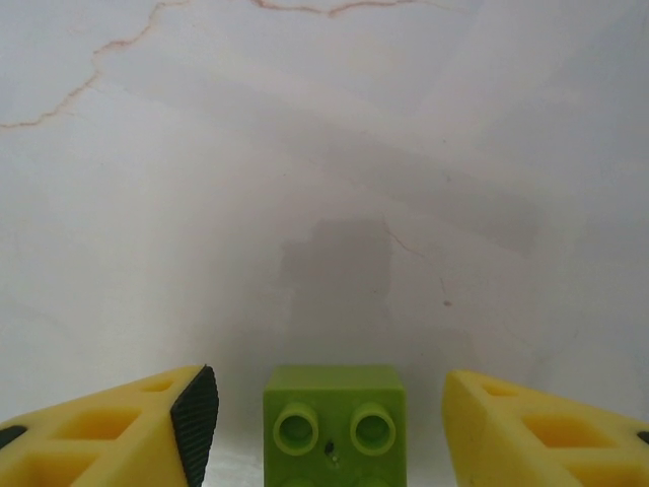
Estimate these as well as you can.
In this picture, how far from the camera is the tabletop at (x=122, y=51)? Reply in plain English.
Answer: From the lens, the tabletop at (x=122, y=51) is about 11.0 cm away.
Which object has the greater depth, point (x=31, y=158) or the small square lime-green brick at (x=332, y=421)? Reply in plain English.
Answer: Of point (x=31, y=158) and the small square lime-green brick at (x=332, y=421), the one sitting further away is point (x=31, y=158).
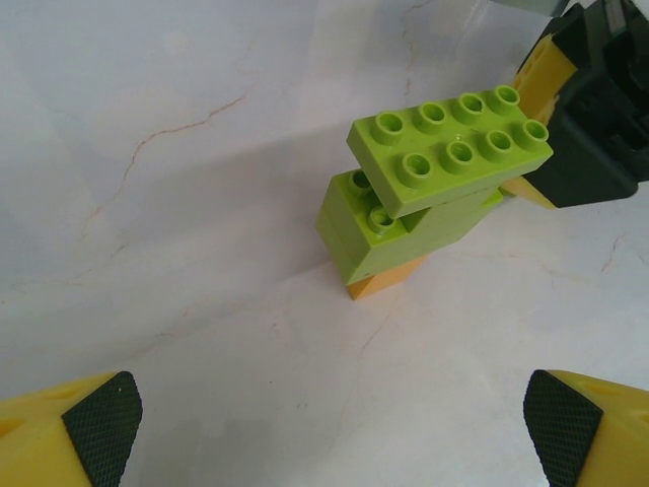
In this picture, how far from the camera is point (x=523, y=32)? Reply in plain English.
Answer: From the lens, point (x=523, y=32) is about 35.3 cm away.
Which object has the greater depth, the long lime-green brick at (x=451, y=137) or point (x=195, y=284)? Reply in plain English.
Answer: Of the long lime-green brick at (x=451, y=137) and point (x=195, y=284), the one sitting further away is point (x=195, y=284).
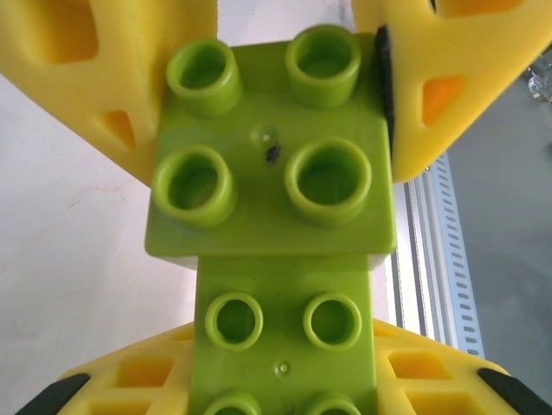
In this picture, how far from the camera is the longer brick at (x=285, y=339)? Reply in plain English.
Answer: From the lens, the longer brick at (x=285, y=339) is about 5.4 cm away.
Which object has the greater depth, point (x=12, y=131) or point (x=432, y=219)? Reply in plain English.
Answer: Of point (x=12, y=131) and point (x=432, y=219), the one sitting further away is point (x=432, y=219).
